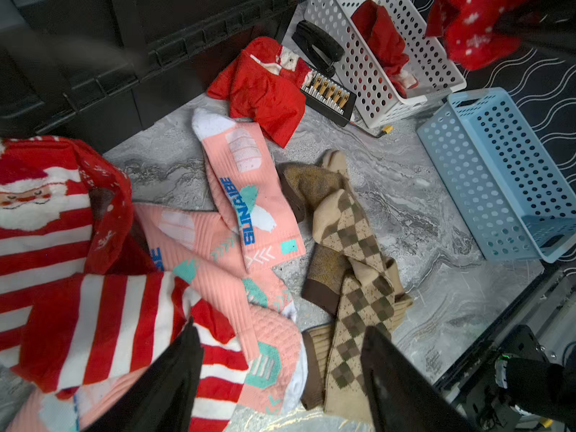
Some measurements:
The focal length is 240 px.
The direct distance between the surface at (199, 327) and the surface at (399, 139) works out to 455 mm.
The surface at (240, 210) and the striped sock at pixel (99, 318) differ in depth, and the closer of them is the striped sock at pixel (99, 318).
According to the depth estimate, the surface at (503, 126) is 527 mm from the camera.
